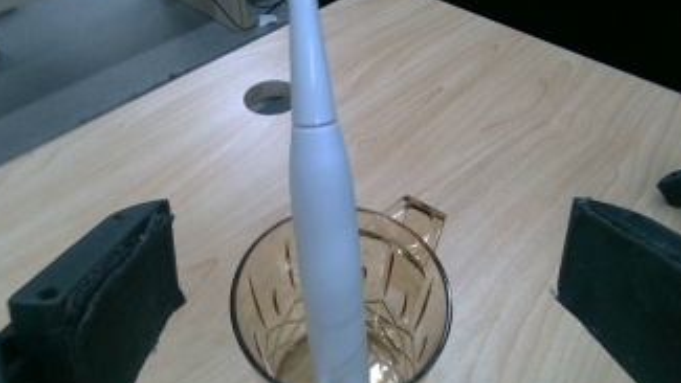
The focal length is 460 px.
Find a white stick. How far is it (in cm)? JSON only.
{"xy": [323, 193], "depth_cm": 15.2}
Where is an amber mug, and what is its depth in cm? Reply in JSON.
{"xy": [403, 273], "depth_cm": 19.2}
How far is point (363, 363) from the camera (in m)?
0.186
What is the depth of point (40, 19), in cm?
167.6
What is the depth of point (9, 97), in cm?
136.9
